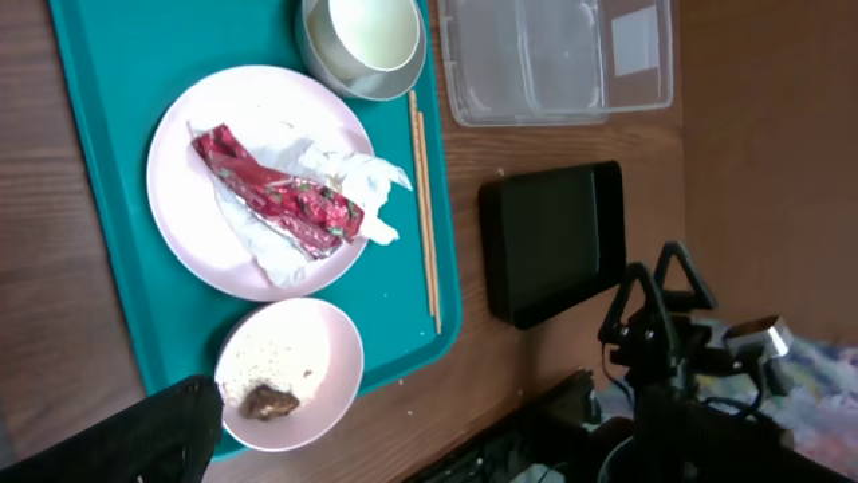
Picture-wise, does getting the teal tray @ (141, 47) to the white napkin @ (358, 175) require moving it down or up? down
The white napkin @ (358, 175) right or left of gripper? left
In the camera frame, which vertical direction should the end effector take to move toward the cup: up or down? up
